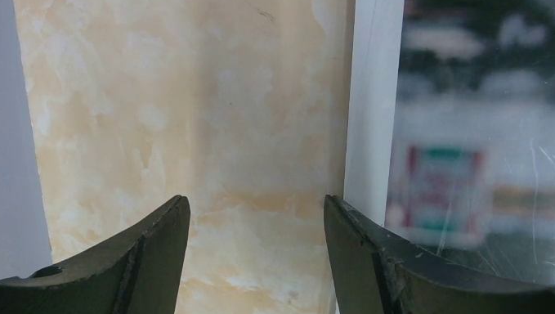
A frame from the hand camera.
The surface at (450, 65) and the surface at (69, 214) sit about 21.3cm from each other.
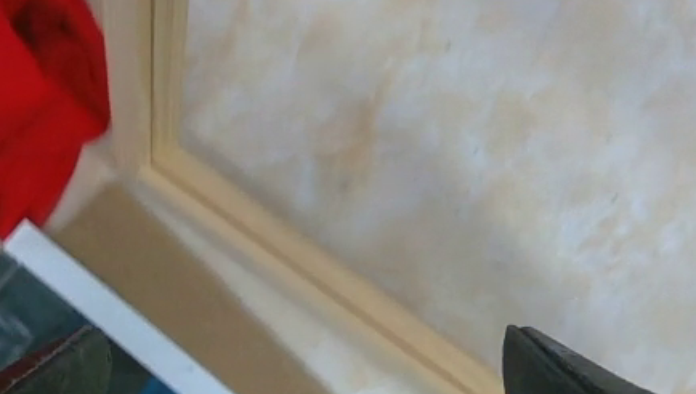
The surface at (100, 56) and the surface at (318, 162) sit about 11.2cm from each other.
